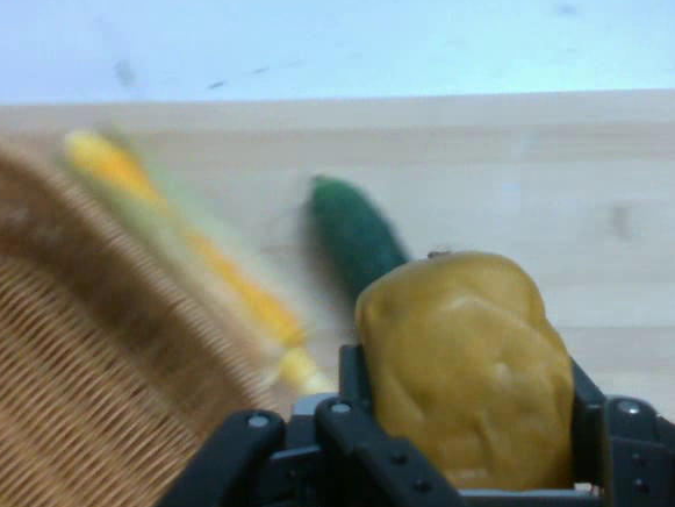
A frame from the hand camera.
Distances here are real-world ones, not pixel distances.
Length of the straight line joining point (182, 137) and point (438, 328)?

The distance is about 31.5 cm.

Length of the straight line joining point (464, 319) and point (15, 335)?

The distance is about 32.3 cm.

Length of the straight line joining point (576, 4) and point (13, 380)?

The distance is about 40.5 cm.

